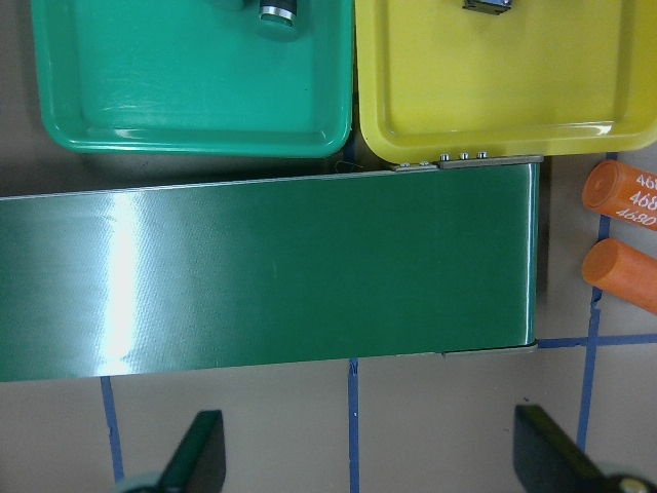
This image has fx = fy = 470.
(1) Left or right of the gripper: the orange cylinder at column 619, row 269?
Solution: Going by the photo, right.
(2) How far off is the orange cylinder at column 619, row 269 from whoever took this picture?
Solution: Depth: 41.9 centimeters.
